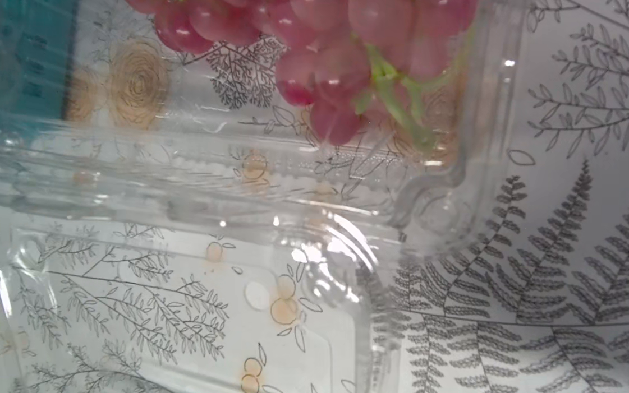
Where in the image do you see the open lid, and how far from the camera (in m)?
(137, 318), 0.198 m

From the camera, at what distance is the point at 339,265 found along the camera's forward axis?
0.507 ft

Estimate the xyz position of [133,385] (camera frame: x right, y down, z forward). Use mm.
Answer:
(-91, 90, 198)

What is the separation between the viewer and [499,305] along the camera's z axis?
0.129 meters

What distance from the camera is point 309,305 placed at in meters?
0.159

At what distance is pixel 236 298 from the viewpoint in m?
0.174

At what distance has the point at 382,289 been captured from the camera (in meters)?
0.147

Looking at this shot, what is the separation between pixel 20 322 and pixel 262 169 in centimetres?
17.9

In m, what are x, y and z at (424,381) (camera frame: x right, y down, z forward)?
(0.043, 0.067, 0.138)

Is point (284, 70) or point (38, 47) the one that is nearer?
point (284, 70)

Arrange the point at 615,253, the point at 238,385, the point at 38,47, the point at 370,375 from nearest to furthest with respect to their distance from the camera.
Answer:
1. the point at 615,253
2. the point at 370,375
3. the point at 238,385
4. the point at 38,47

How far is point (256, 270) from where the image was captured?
171mm

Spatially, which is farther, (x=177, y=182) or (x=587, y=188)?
(x=177, y=182)

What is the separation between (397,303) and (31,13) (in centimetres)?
21.3

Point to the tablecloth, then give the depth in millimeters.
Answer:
(628, 231), 113 millimeters

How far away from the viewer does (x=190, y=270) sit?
0.609 ft

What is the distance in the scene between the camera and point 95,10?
8.53 inches

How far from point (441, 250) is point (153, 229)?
5.49 inches

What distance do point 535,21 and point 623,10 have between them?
0.087ft
